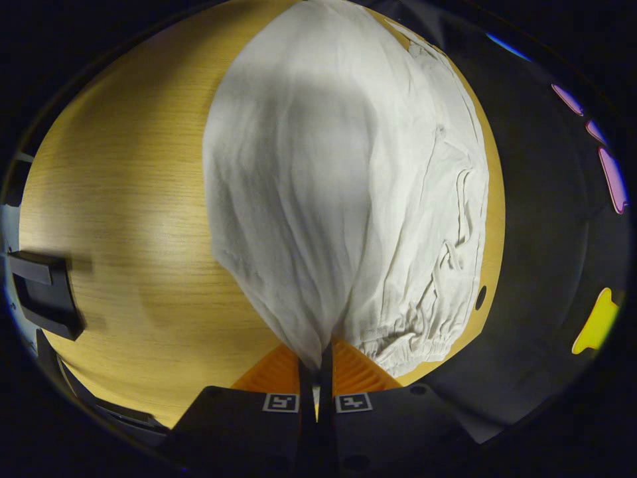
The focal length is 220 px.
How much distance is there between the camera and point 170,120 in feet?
0.263

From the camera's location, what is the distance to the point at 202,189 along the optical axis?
10.0 centimetres

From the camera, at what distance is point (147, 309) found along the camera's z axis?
9.0cm

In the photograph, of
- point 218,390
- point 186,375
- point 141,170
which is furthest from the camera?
point 186,375

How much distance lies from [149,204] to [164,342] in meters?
0.098

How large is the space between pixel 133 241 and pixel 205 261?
0.045 meters

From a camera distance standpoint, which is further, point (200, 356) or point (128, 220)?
point (200, 356)

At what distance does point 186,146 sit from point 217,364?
161mm

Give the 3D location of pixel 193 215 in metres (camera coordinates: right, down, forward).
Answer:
(-0.067, -0.015, 0.099)

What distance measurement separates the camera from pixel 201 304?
106 millimetres

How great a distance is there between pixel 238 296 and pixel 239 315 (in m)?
0.015

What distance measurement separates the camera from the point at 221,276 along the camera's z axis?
0.111 m

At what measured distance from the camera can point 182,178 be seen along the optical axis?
3.65 inches

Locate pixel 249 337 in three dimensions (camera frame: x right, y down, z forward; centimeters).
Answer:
(-4.6, 7.5, 12.3)

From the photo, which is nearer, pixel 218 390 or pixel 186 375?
pixel 218 390

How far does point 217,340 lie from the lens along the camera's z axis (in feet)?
0.369

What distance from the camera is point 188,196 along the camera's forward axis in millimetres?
96

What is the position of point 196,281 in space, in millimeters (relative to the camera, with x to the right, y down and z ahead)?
(-69, 27, 104)

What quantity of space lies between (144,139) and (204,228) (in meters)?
0.072

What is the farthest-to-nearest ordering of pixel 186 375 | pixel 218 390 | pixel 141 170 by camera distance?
pixel 186 375, pixel 141 170, pixel 218 390

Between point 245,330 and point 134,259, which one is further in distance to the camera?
point 245,330

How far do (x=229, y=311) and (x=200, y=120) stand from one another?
5.12 inches

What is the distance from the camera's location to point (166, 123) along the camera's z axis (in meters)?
0.079
